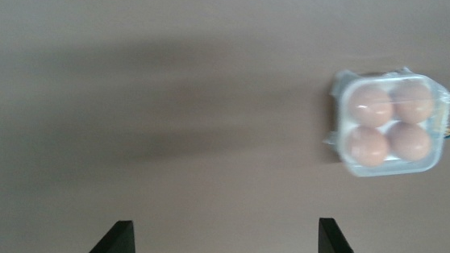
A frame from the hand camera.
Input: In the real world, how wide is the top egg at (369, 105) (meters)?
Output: 0.039 meters
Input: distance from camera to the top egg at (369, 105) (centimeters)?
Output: 30.0 centimeters
